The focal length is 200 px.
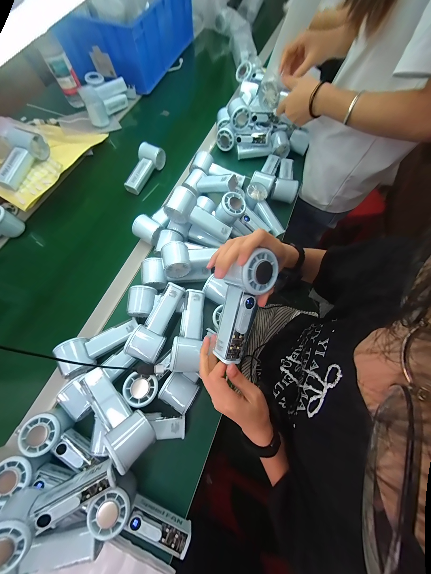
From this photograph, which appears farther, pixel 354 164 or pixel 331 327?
pixel 354 164

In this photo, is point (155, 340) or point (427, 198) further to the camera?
point (427, 198)

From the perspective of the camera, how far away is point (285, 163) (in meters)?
0.59

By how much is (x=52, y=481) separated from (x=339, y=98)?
2.675ft

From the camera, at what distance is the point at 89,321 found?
0.42 metres

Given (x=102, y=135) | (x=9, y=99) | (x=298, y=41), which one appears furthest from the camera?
(x=9, y=99)

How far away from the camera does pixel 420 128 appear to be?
0.43 m

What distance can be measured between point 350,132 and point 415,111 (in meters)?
0.10

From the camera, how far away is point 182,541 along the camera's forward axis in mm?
299

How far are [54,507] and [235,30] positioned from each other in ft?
5.06

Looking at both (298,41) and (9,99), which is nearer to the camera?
(298,41)

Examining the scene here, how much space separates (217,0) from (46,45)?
3.132 ft

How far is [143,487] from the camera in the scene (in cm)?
34.4

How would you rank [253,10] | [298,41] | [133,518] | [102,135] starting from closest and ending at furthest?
[133,518]
[298,41]
[102,135]
[253,10]

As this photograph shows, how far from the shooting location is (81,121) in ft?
2.23

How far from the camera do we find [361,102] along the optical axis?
13.95 inches

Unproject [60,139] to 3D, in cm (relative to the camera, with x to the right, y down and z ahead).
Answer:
(-48.7, -46.4, 63.0)

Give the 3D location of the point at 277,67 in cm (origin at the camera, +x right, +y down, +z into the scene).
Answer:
(16.1, -57.3, 52.4)

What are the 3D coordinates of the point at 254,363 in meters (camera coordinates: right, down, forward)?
(0.109, 0.210, 0.555)

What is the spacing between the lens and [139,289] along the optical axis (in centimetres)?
40.9

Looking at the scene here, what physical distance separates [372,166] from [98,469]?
2.607 ft

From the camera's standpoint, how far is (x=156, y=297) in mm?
422

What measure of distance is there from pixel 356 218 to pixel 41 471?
3.946 ft
